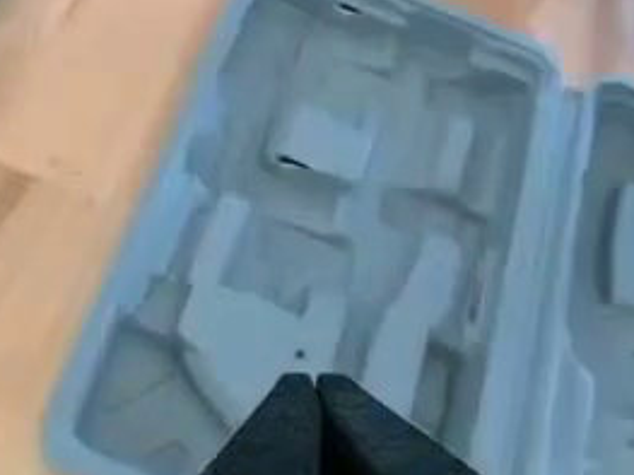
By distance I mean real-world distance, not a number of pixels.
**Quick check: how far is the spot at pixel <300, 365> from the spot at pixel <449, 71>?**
The vector from the spot at pixel <300, 365> to the spot at pixel <449, 71> has a length of 5.4 inches.

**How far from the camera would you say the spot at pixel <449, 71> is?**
The spot at pixel <449, 71> appears at a camera distance of 12.0 inches.

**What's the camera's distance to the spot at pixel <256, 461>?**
The estimated depth of the spot at pixel <256, 461> from the camera is 3.0 inches.

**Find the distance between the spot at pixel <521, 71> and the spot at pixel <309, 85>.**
The actual distance between the spot at pixel <521, 71> and the spot at pixel <309, 85> is close to 3.2 inches.

